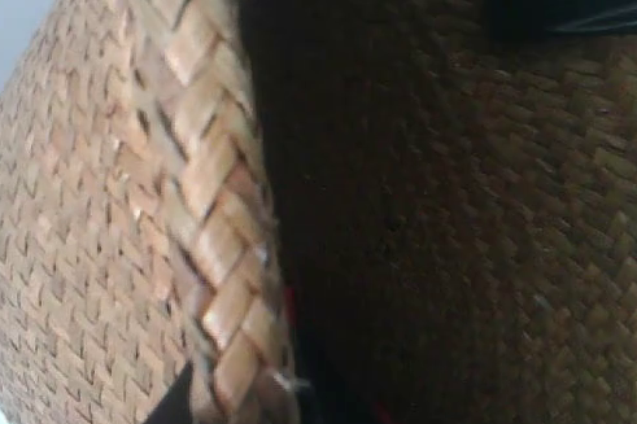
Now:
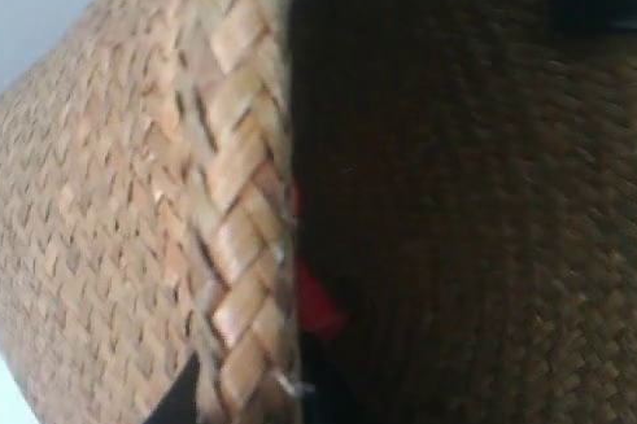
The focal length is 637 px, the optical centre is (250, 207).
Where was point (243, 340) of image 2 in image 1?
moved
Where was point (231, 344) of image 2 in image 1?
moved
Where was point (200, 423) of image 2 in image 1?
on the gripper
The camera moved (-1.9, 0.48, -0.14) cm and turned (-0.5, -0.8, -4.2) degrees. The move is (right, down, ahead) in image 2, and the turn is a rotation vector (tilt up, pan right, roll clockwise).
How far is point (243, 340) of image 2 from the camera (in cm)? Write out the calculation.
In image 1: it moved, so can't triangulate
Estimated depth ≈ 7.9 cm
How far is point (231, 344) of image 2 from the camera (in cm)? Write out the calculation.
In image 1: it moved, so can't triangulate
Estimated depth ≈ 7.9 cm
